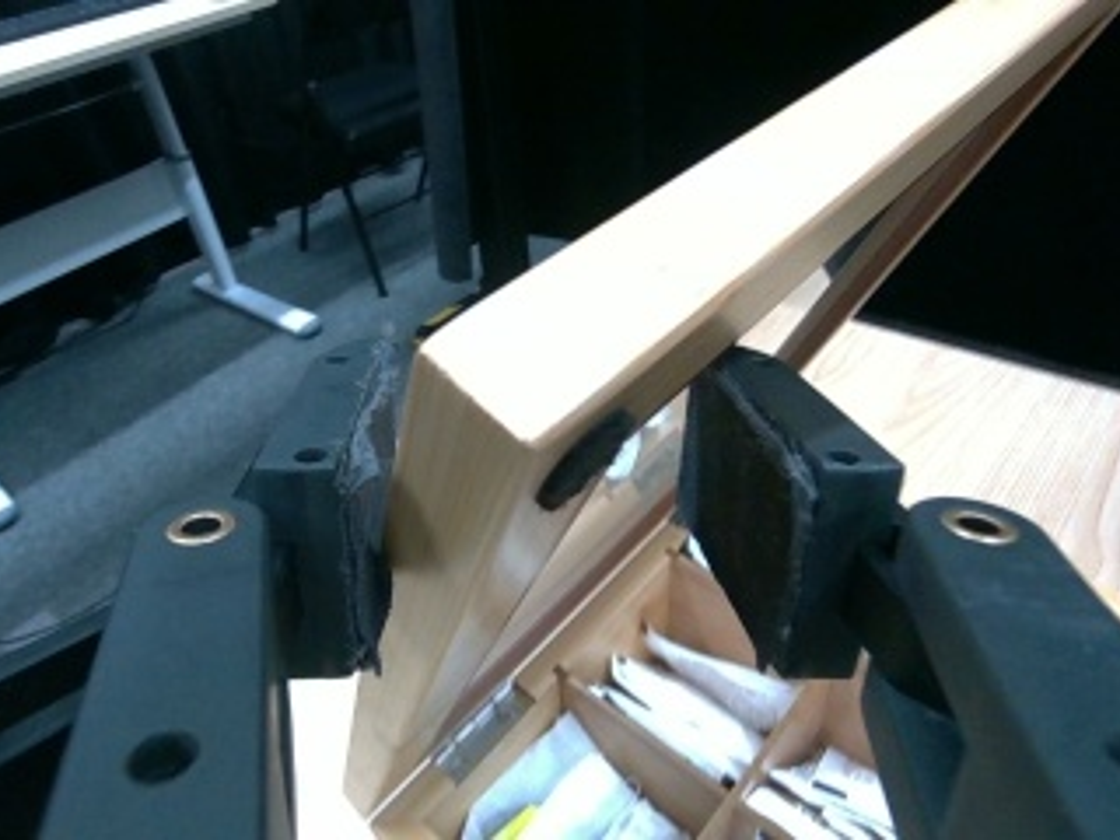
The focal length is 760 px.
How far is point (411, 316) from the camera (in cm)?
188.7
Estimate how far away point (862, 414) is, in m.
0.460
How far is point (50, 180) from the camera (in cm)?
179.5
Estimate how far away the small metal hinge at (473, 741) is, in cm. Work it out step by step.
True span ≈ 3.6 cm
Edge pixels: (446, 770), (522, 693)
Span in the image = √((522 − 446)² + (770 − 693)²) = 108 px
Depth = focal length × true span / span in the image = 760 × 3.6 / 108 = 25.3 cm
